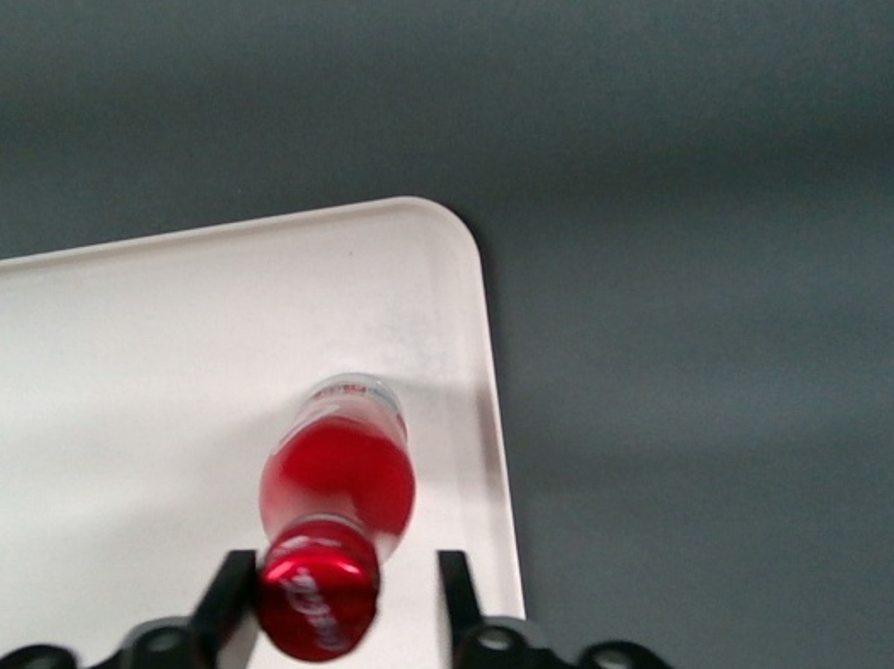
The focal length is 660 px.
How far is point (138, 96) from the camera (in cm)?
31.0
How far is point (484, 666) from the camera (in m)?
0.100
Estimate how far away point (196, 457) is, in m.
0.326
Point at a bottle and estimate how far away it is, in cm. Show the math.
Location: (339, 486)
Endpoints: (261, 491), (398, 540)
Apparent size = √((398 − 261)² + (540 − 491)²) = 145 px
Real size ≈ 4.4 cm
Depth = focal length × real size ÷ apparent size = 660 × 4.4 ÷ 145 = 20.0 cm
